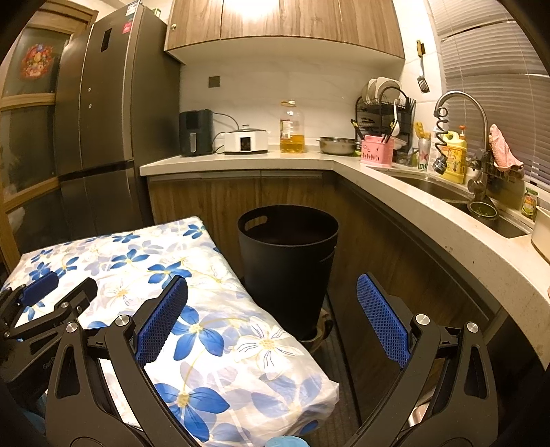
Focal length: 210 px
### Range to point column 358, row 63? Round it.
It's roughly 1.14 meters from the lens.

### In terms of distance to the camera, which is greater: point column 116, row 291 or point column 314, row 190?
Point column 314, row 190 is farther.

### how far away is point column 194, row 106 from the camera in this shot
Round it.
I'd say 1.30 meters.

